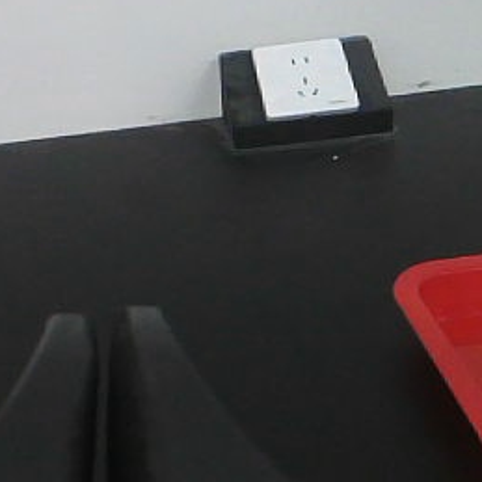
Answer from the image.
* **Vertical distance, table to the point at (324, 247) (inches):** 0.0
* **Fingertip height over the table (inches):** 10.8
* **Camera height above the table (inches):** 13.7
